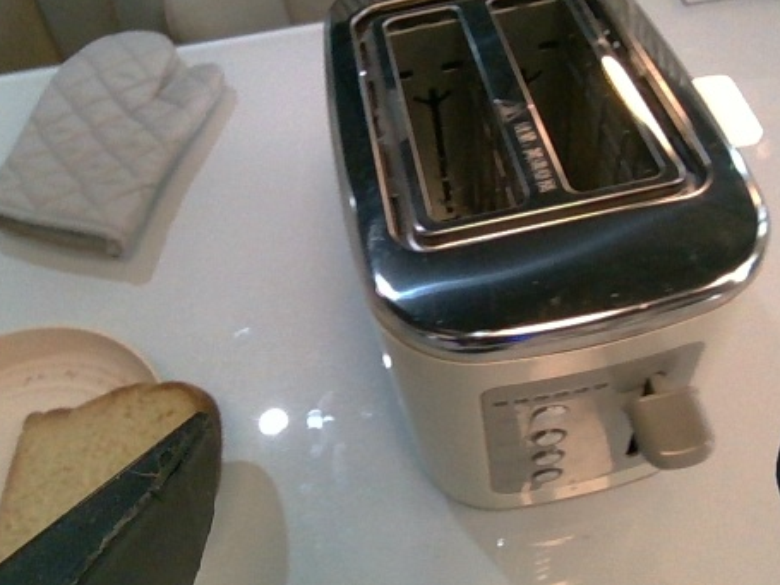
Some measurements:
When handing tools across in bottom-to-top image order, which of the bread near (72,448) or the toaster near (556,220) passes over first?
The bread.
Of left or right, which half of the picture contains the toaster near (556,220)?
Right.
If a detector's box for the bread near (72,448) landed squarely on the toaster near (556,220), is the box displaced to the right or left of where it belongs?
Right.
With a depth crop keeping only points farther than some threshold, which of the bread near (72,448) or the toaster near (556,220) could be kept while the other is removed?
The bread.
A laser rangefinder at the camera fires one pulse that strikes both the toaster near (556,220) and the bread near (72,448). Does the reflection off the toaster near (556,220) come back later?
No.
